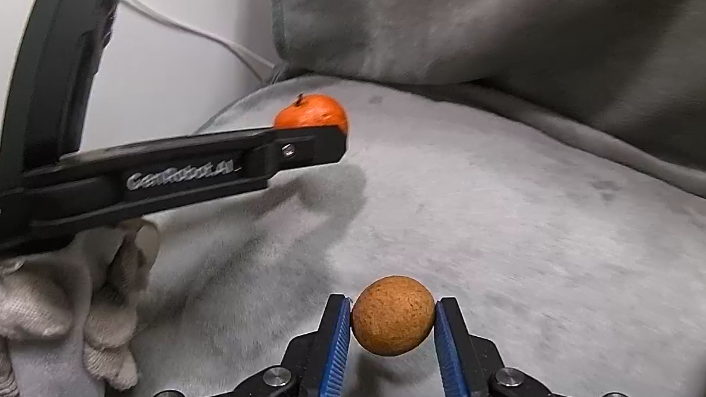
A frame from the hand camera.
- width of the small brown round fruit near <393, 315>?
- 1.0 inches
- What is the Euclidean distance between the grey blanket near <602, 278> and the small brown round fruit near <393, 315>?
- 4.4 inches
